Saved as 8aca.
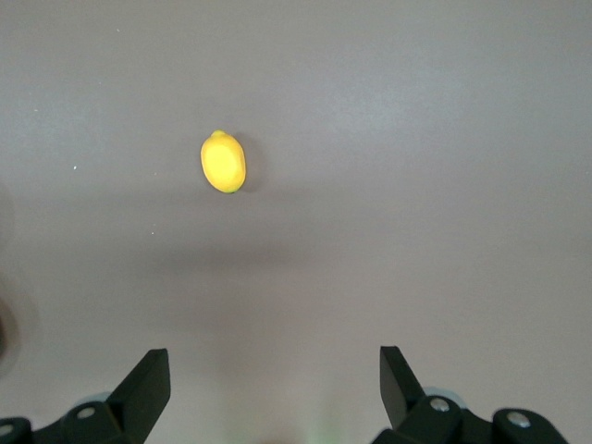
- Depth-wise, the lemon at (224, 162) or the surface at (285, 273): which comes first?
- the lemon at (224, 162)
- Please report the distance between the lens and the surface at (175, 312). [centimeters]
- about 61.8 centimetres
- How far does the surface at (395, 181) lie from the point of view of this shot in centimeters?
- about 55.1 centimetres
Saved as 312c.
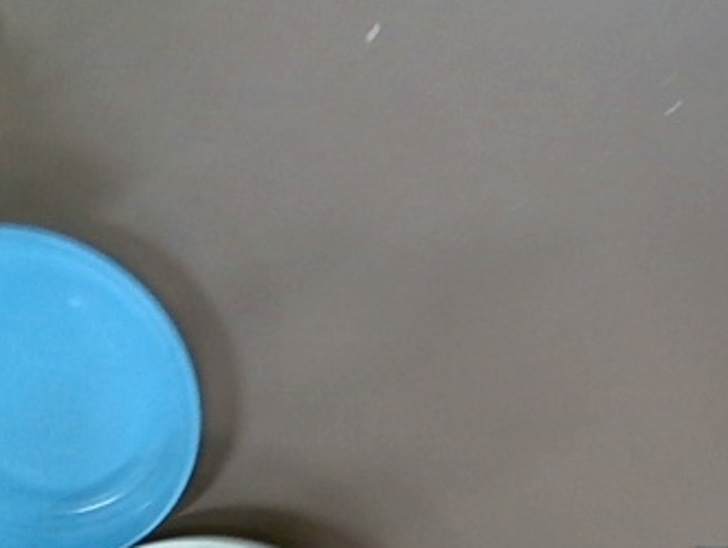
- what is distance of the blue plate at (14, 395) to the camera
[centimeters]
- about 50.9 centimetres
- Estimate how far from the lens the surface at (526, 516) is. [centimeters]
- about 48.8 centimetres
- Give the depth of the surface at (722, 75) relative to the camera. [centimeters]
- about 40.8 centimetres
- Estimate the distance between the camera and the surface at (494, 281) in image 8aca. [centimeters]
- about 57.8 centimetres
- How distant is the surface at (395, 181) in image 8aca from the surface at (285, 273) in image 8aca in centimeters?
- about 22.9 centimetres
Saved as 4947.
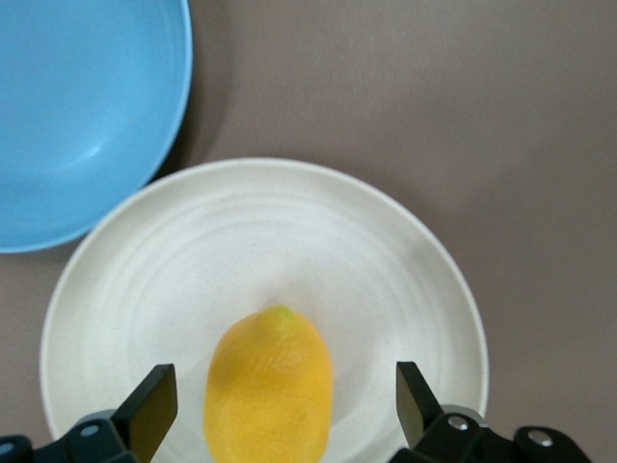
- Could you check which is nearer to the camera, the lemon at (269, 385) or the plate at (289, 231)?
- the lemon
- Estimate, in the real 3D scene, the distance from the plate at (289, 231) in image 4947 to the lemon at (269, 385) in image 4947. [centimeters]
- about 7.6 centimetres
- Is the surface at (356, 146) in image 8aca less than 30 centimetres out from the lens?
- no
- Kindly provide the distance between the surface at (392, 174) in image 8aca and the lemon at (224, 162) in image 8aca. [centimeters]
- about 25.3 centimetres
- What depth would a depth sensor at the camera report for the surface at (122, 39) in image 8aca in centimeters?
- about 52.4 centimetres
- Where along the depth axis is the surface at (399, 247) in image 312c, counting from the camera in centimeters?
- about 46.0 centimetres
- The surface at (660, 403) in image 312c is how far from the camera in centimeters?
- about 45.7 centimetres
